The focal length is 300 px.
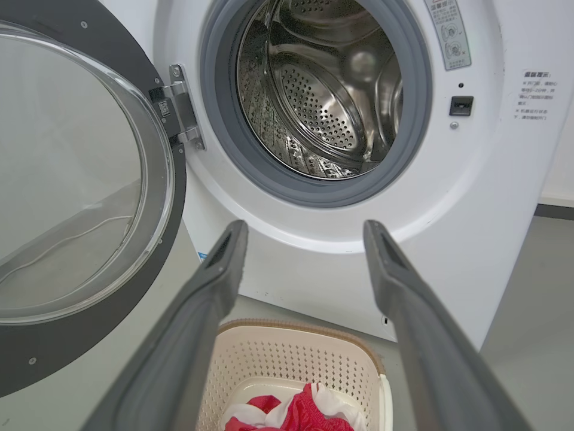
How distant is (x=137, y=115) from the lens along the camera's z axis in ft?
1.418

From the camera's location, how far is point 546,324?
592 mm

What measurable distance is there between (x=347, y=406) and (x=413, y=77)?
0.526 metres

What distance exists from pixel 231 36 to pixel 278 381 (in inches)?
23.74

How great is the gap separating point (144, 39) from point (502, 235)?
58.6 centimetres

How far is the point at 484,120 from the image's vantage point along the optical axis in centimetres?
31.9

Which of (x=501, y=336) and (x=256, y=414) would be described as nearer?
(x=256, y=414)

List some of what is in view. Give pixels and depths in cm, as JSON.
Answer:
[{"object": "metal hinge", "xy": [182, 108], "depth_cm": 49.3}]

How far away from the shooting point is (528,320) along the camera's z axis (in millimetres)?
607

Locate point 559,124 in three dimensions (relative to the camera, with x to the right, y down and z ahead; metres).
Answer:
(0.277, -0.092, 0.279)

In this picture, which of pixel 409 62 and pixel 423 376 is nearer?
pixel 423 376

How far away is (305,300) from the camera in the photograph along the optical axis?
638 millimetres

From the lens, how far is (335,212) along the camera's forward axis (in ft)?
1.613

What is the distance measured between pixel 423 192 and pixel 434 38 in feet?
0.619

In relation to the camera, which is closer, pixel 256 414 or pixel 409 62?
pixel 409 62

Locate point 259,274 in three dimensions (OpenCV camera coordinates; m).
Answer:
(-0.061, 0.129, 0.656)

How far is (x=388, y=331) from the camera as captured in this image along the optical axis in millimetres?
574

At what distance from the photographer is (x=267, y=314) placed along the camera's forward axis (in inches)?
28.13
